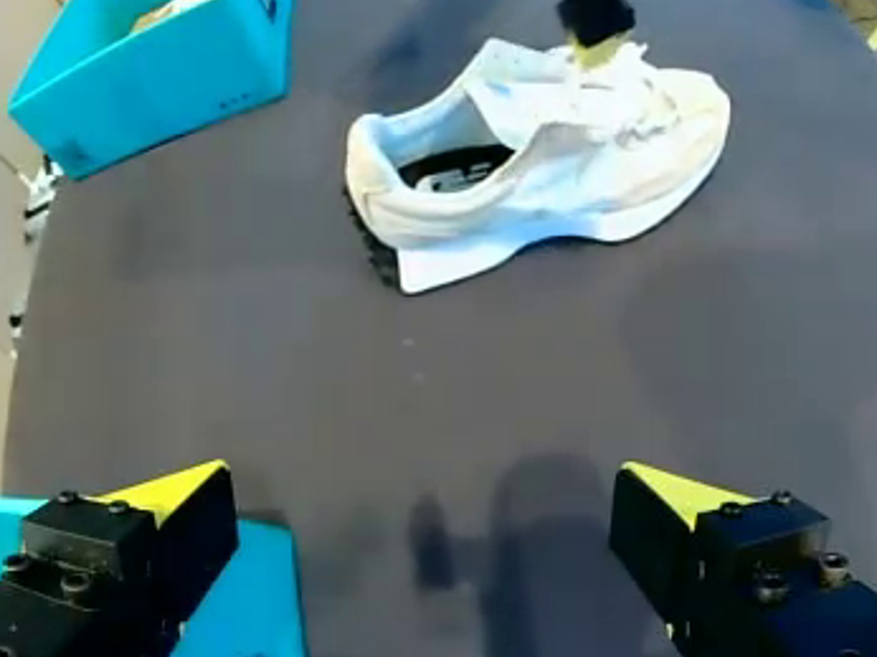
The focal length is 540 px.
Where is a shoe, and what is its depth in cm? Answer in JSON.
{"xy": [538, 148], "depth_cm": 29.4}
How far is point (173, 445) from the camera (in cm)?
36.1
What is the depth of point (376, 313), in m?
0.379
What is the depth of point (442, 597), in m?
0.277
